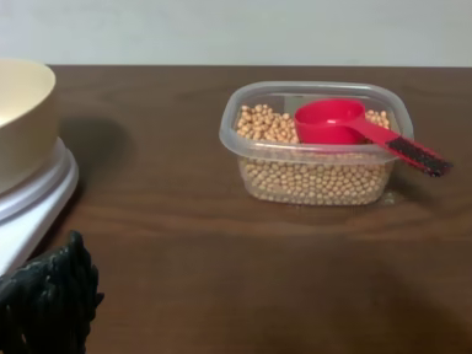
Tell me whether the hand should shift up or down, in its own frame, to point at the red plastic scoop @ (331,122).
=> Down.
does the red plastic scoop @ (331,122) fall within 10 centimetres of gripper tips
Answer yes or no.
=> No.
